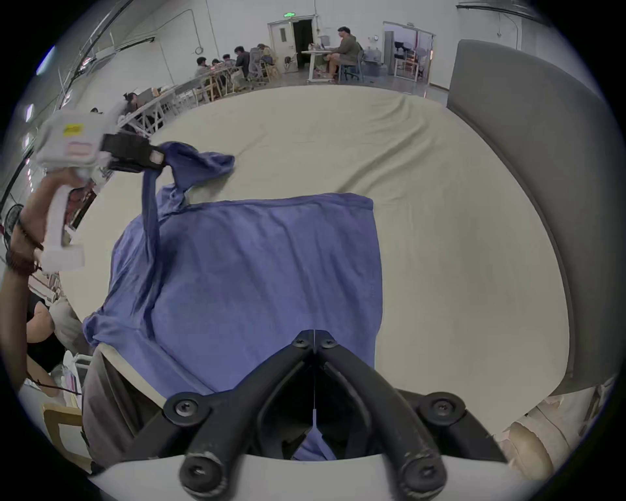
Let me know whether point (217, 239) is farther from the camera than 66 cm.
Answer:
no
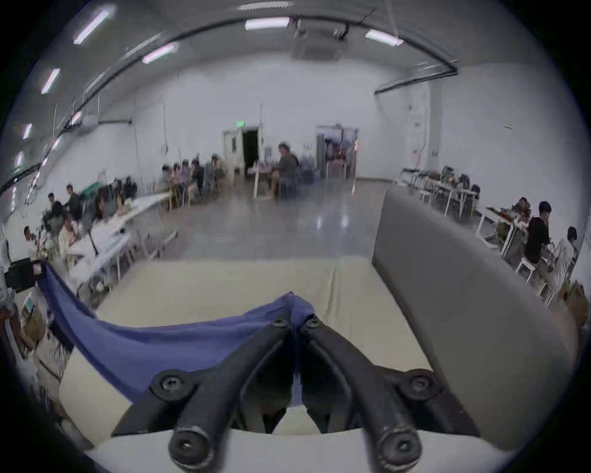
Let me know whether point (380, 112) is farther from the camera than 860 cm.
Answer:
no
